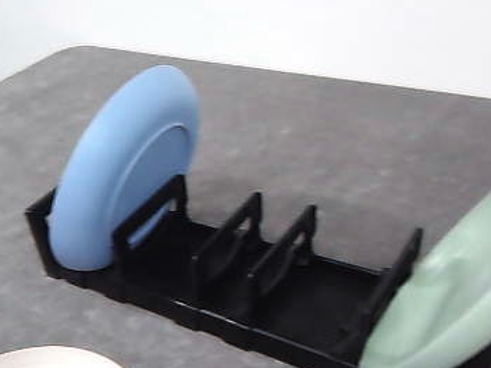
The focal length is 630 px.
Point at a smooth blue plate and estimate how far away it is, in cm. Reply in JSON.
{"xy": [138, 142], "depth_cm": 49.1}
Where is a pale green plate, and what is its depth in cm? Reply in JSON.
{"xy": [431, 311], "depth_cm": 46.0}
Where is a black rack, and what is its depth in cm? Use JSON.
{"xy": [292, 304], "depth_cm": 52.9}
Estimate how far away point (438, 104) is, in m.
0.763
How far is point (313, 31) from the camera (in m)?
0.849
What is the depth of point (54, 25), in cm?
114.5
